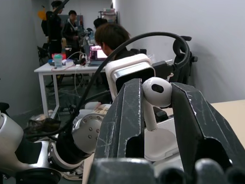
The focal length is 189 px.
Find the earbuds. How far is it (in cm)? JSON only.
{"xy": [155, 95], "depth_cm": 9.7}
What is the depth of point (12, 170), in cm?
27.5
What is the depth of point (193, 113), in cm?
6.8
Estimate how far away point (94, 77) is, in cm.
25.3
